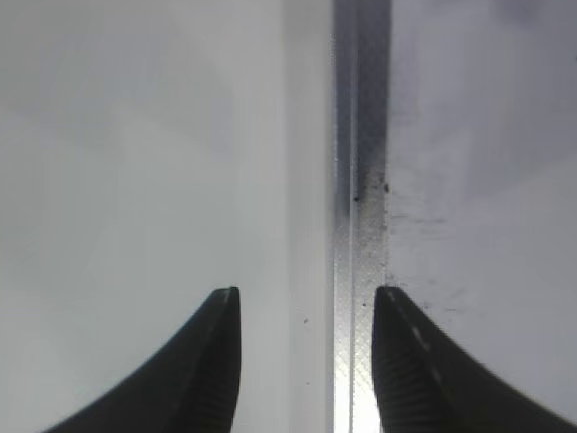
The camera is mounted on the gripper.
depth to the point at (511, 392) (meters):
0.076
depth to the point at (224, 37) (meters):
0.145
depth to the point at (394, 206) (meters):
0.151
